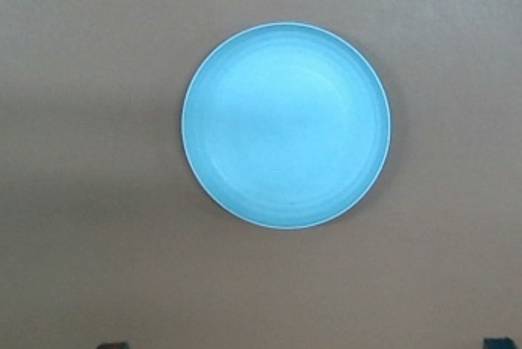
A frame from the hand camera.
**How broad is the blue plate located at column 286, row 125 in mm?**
203

